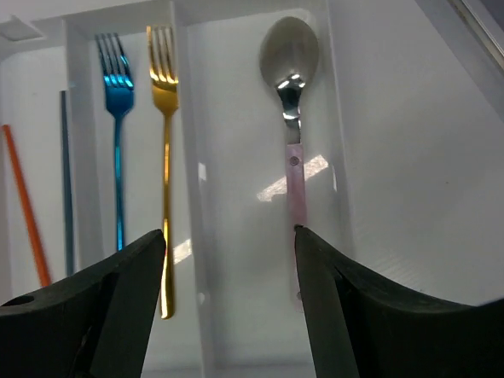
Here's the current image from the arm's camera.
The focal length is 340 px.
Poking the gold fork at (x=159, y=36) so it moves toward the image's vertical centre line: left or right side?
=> Left
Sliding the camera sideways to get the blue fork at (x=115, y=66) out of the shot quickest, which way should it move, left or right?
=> Right
